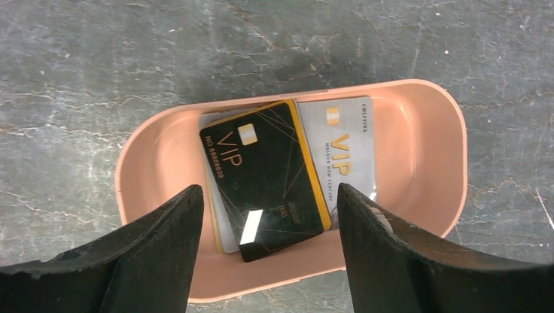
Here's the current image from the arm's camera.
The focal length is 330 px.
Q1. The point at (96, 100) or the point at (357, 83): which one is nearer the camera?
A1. the point at (96, 100)

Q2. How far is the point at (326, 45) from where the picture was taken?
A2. 0.20 m

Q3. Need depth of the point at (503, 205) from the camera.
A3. 0.26 m

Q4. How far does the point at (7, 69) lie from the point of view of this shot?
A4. 0.17 m

